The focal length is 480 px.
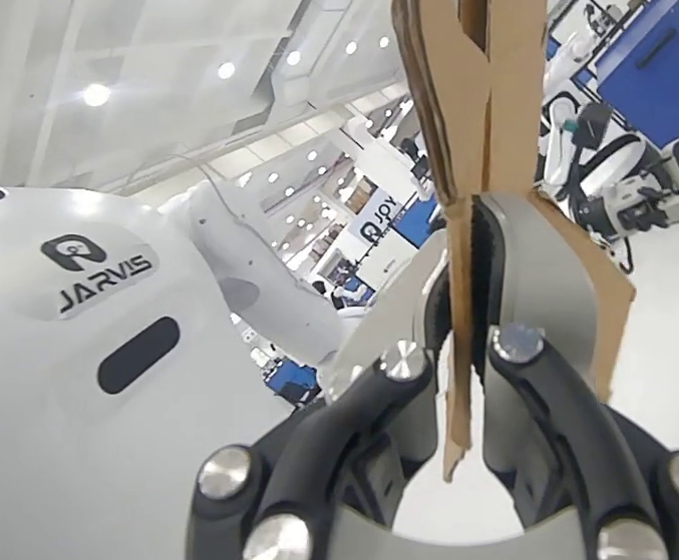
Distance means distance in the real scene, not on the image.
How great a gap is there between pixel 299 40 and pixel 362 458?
23.621ft

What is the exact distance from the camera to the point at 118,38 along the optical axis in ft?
15.492

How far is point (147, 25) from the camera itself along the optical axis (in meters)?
4.821

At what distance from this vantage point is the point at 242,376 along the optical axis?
1.400 ft

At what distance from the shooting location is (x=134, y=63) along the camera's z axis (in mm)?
5094

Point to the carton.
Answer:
[512,62]

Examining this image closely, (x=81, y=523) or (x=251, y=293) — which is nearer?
(x=81, y=523)

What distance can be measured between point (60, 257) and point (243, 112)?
278.97 inches

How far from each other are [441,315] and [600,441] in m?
0.045

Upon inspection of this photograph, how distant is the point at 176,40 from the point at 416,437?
593.6cm

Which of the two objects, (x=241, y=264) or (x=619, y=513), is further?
(x=241, y=264)

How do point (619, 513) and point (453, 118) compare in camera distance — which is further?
point (453, 118)

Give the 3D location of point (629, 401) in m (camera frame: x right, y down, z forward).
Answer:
(1.038, 0.443, 1.586)

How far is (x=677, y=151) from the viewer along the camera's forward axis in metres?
0.457

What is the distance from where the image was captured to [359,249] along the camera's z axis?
19.965 ft

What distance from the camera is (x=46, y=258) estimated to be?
32.9 cm

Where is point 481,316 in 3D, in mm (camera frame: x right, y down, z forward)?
(34, 9, 109)

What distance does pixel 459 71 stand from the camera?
9.7 cm
